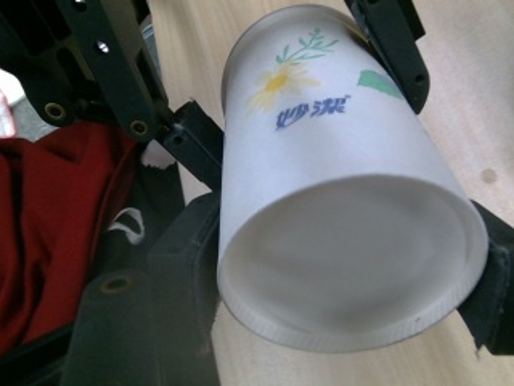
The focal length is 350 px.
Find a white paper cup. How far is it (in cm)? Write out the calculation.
Location: (354, 240)
Edge pixels: (221, 251), (420, 125)
Span in the image = sqrt((420 - 221)^2 + (251 - 125)^2) = 236 px
Actual span ≈ 4.3 cm
Depth = focal length * actual span / span in the image = 350 * 4.3 / 236 = 6.4 cm
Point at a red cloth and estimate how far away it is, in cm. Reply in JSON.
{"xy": [44, 188], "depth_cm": 26.5}
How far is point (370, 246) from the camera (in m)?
0.063
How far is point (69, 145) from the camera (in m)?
0.310
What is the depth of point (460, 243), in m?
0.065
